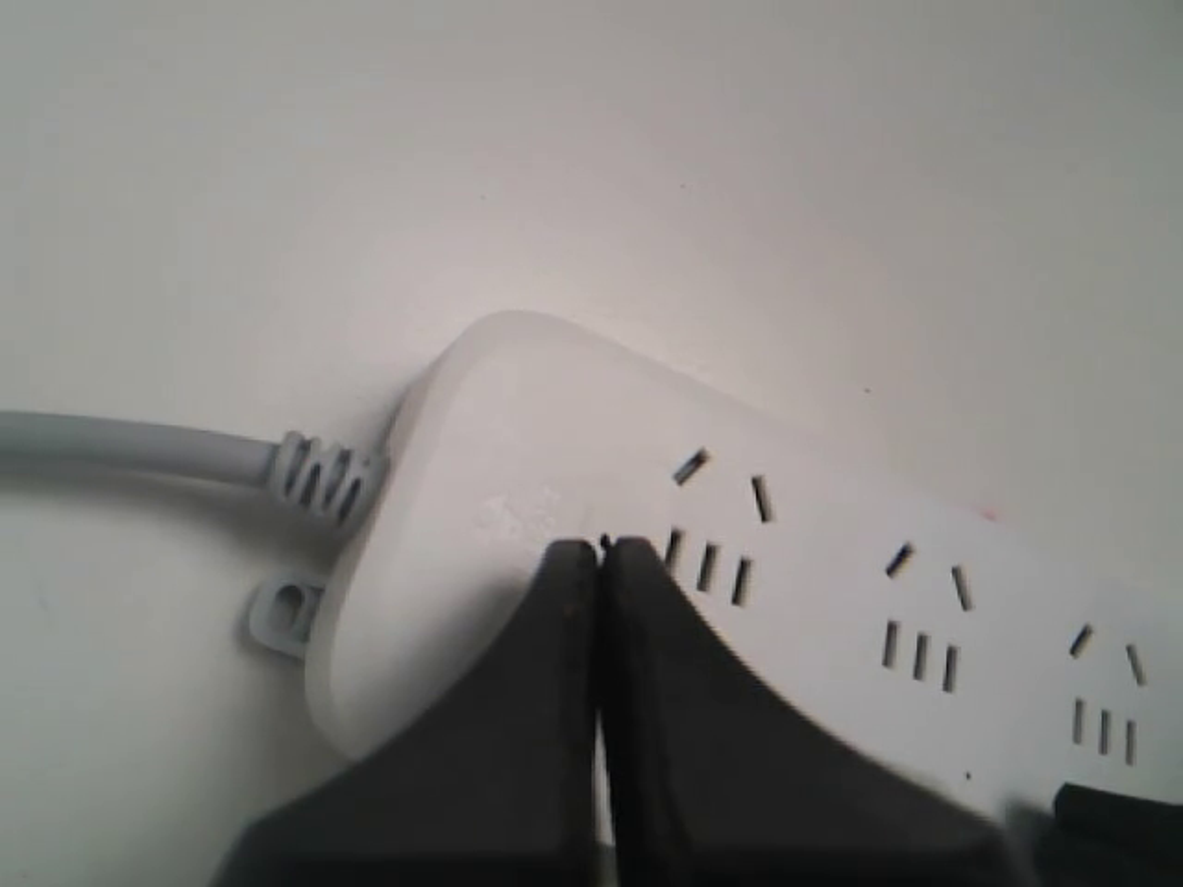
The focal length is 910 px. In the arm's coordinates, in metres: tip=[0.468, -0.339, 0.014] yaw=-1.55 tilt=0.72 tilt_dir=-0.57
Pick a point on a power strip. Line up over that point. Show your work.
Power strip: pixel (987, 669)
Where the gripper would land: (486, 634)
Error right in the image ≈ 0.081 m
Error up in the image ≈ -0.006 m
Image right, in the arm's axes = (cos(yaw), sin(yaw)) = (cos(-1.55), sin(-1.55)) = (0.021, -1.000)
Image up, in the arm's axes = (-sin(yaw), cos(yaw)) = (1.000, 0.021)
Move = error right * image right + error up * image up = 0.081 * (0.021, -1.000) + (-0.006) * (1.000, 0.021) = (-0.004, -0.081) m
Goal = tip + move = (0.468, -0.339) + (-0.004, -0.081) = (0.464, -0.420) m
Length of the move = sqrt((-0.004)^2 + (-0.081)^2) = 0.081 m
Lined up before moving (within 0.02 m)? 0.081 >= 0.02, so no
